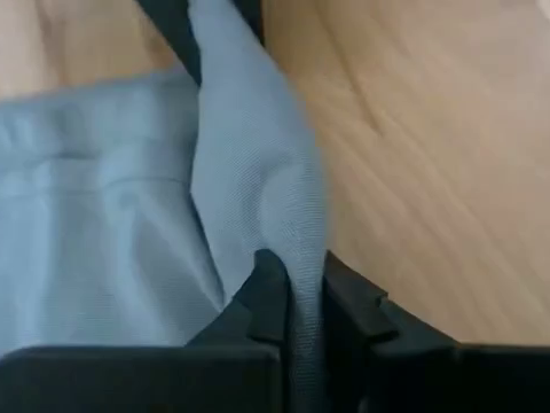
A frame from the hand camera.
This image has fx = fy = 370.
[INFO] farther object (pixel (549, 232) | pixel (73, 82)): pixel (73, 82)
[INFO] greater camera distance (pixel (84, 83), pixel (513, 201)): pixel (84, 83)
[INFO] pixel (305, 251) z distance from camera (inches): 3.8
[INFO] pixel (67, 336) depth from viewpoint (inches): 5.1
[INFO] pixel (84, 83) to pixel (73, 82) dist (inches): 0.2
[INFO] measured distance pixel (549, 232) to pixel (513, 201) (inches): 0.5
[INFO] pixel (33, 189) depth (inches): 5.9
